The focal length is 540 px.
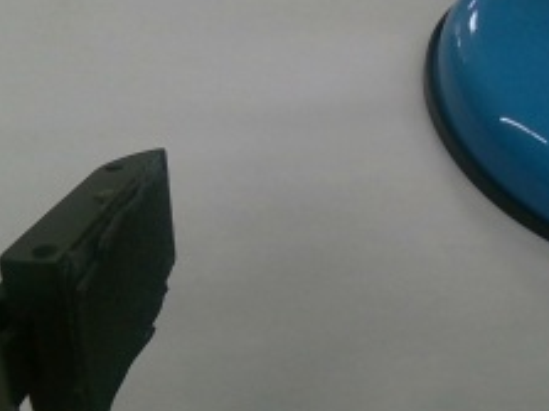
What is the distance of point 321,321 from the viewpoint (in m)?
0.150

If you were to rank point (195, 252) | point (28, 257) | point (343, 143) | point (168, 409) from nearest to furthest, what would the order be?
point (28, 257) → point (168, 409) → point (195, 252) → point (343, 143)

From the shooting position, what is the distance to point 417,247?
0.535 ft

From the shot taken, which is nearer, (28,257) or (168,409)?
(28,257)

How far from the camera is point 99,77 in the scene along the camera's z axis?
0.636 feet

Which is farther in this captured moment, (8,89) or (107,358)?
(8,89)

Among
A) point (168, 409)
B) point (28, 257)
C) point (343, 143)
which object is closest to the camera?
point (28, 257)

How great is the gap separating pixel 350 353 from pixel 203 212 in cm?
6.1

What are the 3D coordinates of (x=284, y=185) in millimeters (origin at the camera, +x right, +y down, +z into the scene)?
(4, -7, 173)

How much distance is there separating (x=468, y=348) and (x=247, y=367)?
6.1cm

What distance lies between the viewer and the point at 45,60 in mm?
198

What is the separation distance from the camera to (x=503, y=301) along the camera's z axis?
15.4 cm

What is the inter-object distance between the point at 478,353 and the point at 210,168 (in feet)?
0.322

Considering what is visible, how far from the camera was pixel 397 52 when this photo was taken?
8.13 inches

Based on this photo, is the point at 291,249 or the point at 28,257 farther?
the point at 291,249

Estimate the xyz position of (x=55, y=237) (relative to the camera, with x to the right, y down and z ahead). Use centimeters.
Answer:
(-2.8, 0.4, 7.2)

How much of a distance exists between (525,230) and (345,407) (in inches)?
3.19

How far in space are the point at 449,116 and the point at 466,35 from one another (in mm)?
30

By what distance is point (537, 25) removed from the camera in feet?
0.596

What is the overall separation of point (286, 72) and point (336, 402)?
117 millimetres

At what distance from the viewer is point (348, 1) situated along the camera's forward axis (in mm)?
222

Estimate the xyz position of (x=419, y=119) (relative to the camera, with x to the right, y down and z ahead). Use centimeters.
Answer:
(5.3, -3.1, 18.9)

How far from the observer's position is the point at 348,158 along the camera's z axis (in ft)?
0.588
